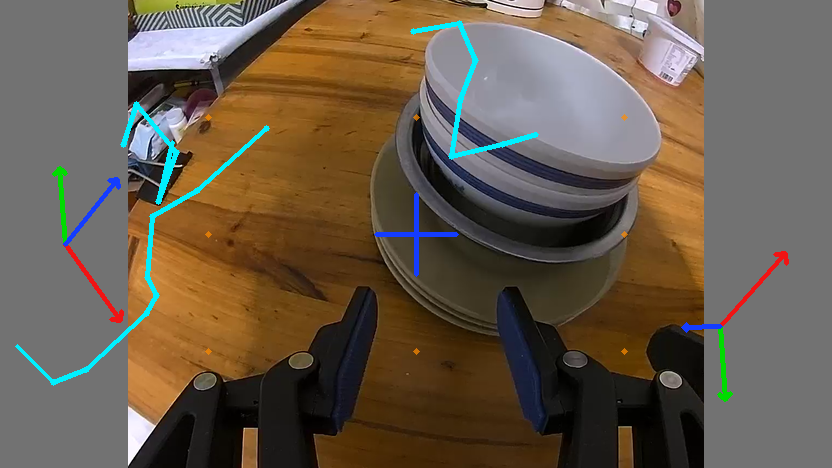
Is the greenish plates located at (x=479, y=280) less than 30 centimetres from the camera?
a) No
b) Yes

b)

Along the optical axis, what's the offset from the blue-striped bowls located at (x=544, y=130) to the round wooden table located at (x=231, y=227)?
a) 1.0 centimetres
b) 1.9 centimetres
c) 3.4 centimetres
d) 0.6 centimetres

c)

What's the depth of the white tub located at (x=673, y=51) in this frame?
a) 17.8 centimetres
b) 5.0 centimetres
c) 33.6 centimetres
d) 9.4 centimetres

c)

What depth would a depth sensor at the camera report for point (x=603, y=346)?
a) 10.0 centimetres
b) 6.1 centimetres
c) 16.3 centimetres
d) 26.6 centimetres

c)

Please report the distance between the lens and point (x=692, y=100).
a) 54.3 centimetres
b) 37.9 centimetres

b)

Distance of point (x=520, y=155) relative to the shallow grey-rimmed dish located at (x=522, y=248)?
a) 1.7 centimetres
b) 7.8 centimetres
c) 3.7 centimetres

c)

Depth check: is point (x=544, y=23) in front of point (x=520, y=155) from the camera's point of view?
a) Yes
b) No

b)

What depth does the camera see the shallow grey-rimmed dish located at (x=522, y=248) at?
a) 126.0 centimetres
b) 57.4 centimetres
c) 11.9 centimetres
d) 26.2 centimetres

c)

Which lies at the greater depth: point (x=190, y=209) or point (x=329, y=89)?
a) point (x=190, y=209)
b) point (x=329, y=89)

b)

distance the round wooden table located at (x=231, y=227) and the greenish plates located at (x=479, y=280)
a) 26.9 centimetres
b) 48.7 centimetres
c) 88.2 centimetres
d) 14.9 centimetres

d)

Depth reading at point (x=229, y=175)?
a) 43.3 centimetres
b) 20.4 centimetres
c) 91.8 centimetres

b)

